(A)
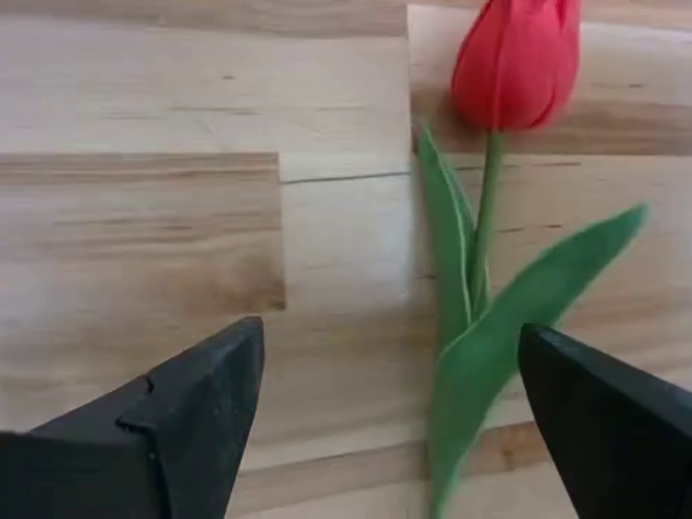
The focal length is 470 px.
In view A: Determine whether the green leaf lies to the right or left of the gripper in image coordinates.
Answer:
Right
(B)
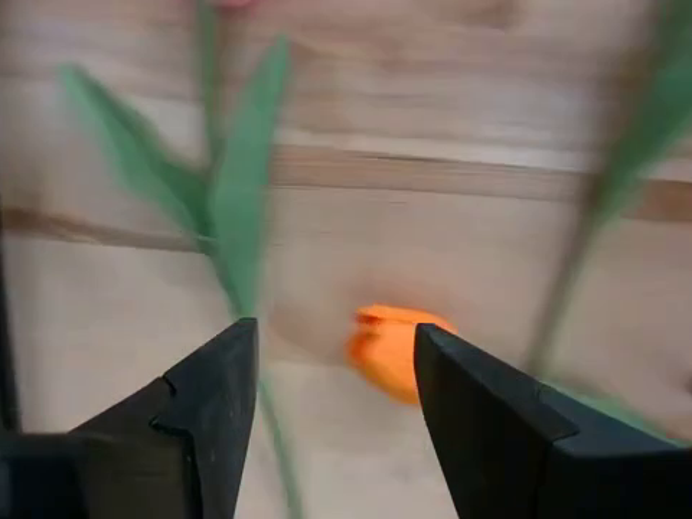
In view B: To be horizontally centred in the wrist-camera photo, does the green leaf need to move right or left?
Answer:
Right
